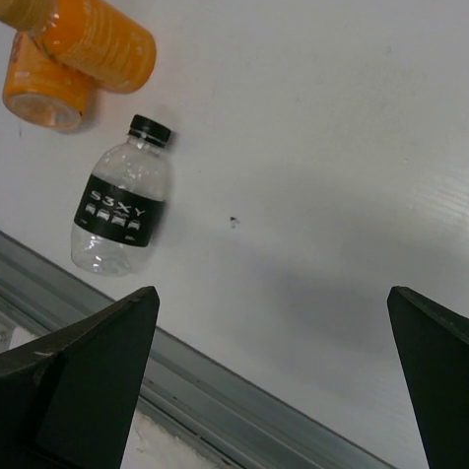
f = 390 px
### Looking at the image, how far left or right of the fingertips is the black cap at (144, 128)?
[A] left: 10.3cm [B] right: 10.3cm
A

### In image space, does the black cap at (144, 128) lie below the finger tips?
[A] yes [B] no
B

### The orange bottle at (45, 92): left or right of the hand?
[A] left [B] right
A

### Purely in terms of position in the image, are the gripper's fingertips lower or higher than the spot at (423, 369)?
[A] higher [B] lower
A

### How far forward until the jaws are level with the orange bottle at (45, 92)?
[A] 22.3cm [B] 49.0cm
A

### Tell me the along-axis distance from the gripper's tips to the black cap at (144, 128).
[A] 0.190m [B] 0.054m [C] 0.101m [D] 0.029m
A

